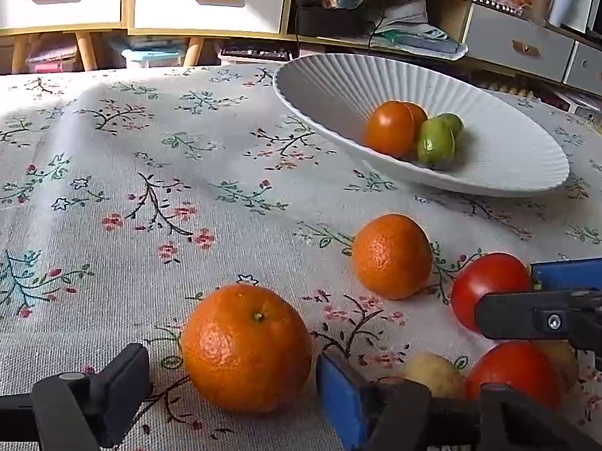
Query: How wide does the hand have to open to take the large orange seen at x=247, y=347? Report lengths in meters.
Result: Close to 0.041m.
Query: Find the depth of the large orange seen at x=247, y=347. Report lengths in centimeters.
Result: The camera is 13.3cm from the large orange seen at x=247, y=347.
